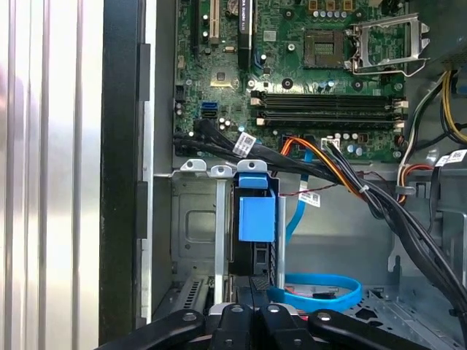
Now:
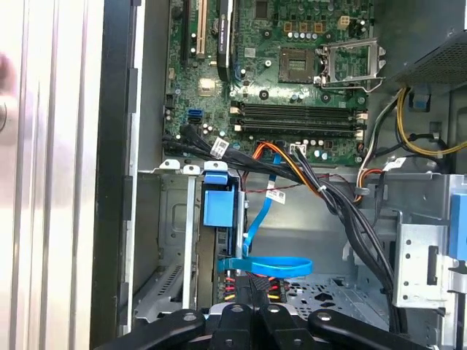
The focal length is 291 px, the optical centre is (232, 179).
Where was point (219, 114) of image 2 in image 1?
[236, 106]
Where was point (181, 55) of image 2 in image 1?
[191, 41]
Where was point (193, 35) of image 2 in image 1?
[205, 17]
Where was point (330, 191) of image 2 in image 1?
[373, 192]
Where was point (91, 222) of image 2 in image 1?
[93, 234]
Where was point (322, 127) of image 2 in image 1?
[355, 119]
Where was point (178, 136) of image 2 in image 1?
[191, 133]
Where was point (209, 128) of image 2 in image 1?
[227, 123]
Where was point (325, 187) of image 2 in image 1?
[367, 187]
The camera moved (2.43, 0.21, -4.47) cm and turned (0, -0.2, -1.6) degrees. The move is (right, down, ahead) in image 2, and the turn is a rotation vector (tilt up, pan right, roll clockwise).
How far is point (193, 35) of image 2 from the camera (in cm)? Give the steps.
Same point in image 1: (205, 17)
Lens distortion: small
Without the rotation = (205, 17) rotated by (0, 0.2, 1.6) degrees = (211, 16)
Disparity in y = 16 - 35 = -19 px
Pixels from centre = 16 - 179 = -163 px
Depth = (focal length * move down - pixels from centre * move ahead) / disparity = (291 * 0.21 - (-163) * (-4.47)) / (-19) = (61.11 - 728.61) / (-19) = -667.5 / (-19) = 35.1 cm
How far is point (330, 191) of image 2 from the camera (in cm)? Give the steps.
Same point in image 1: (373, 192)
Lens distortion: small
Without the rotation = (373, 192) rotated by (0, 0.2, 1.6) degrees = (374, 196)
Disparity in x = 374 - 330 = 44 px
Pixels from centre = 374 - 232 = 142 px
Depth = (focal length * move right - pixels from centre * move ahead) / disparity = (291 * 2.43 - 142 * (-4.47)) / 44 = (707.13 - (-634.74)) / 44 = 1341.87 / 44 = 30.5 cm
